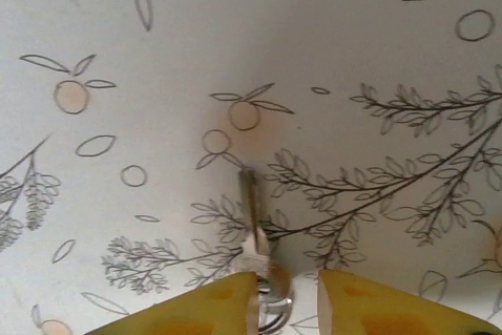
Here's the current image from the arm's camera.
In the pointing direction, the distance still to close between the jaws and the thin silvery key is 0.7 cm.
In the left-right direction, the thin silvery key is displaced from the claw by 0.8 cm to the left.
